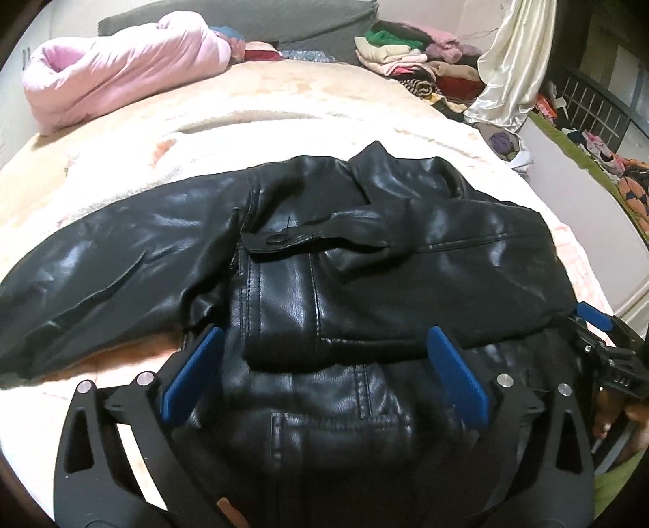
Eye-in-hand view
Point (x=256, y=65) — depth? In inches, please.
37.2 inches
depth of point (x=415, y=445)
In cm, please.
11.3 centimeters
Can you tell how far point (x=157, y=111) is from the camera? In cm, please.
43.9 centimeters
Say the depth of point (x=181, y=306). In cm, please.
13.5 centimeters
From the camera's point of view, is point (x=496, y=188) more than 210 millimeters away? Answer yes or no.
yes
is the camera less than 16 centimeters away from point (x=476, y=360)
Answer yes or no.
yes
